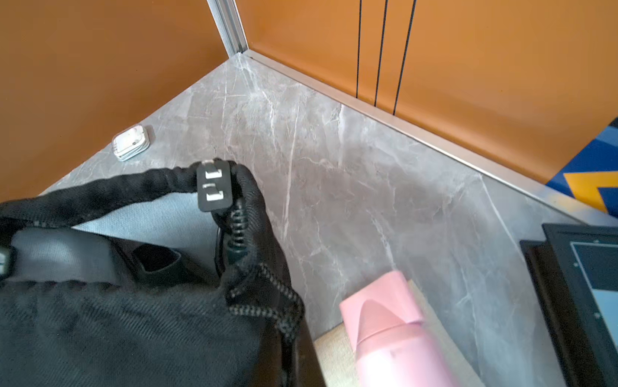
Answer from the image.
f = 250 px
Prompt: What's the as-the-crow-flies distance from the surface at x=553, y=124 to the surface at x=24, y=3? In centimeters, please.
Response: 69.9 centimeters

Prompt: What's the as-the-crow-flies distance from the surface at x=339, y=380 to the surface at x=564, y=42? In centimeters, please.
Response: 33.7 centimeters

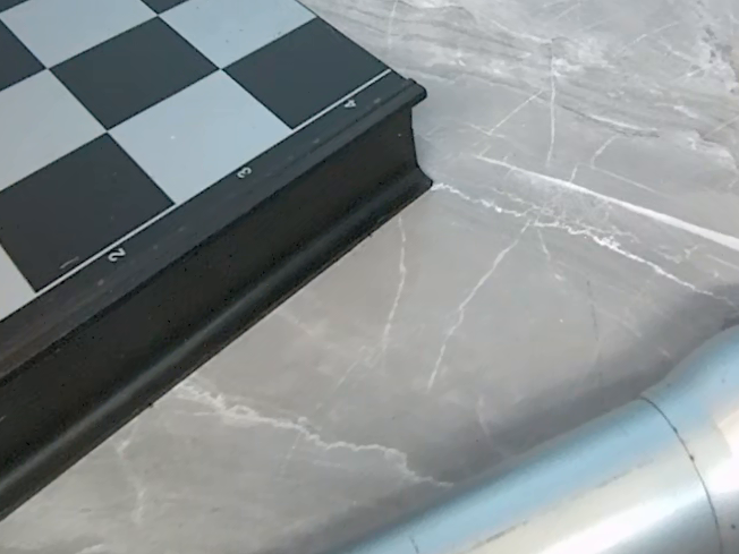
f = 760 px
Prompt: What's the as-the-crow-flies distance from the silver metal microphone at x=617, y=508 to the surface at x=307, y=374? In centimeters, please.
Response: 9.3 centimeters

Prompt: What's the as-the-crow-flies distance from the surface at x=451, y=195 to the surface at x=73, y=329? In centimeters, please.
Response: 11.4 centimeters

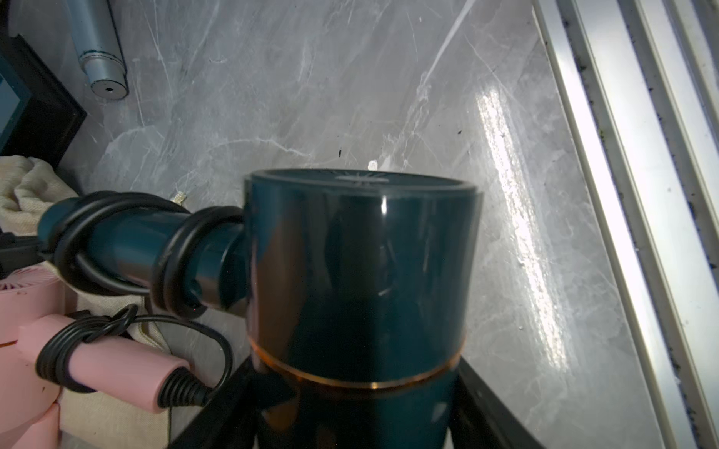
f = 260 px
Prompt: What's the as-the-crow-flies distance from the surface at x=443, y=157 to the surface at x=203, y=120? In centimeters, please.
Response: 20.4 centimeters

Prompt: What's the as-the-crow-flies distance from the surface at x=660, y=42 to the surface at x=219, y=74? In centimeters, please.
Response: 30.5 centimeters

